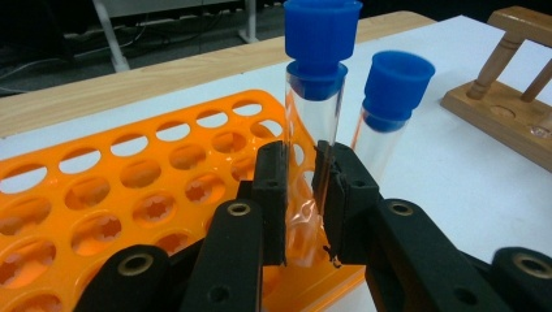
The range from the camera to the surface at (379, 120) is 7.9 centimetres.
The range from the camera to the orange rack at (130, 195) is 12.2 centimetres.
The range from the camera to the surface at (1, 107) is 26.2 centimetres.
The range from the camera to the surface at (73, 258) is 10.2 centimetres.
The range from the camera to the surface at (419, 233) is 6.1 centimetres.
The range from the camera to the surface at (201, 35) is 177.9 centimetres.
